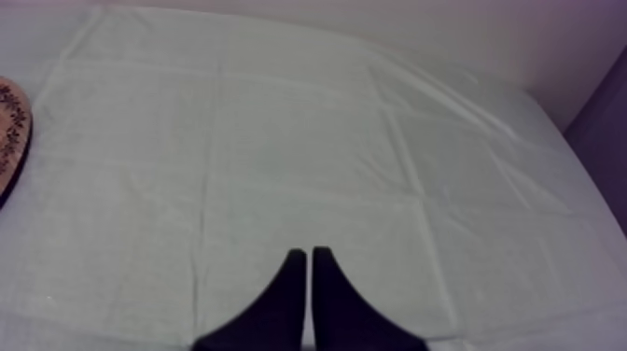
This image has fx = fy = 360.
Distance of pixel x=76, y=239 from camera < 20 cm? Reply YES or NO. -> NO.
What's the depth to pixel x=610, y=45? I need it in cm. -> Approximately 63.2 cm.
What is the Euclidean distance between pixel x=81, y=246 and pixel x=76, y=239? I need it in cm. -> About 1.0 cm apart.
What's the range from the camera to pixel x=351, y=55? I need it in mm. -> Close to 563 mm.
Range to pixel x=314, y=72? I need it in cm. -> I'd say 49.9 cm.
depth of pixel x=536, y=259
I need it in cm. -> It's 36.4 cm away.
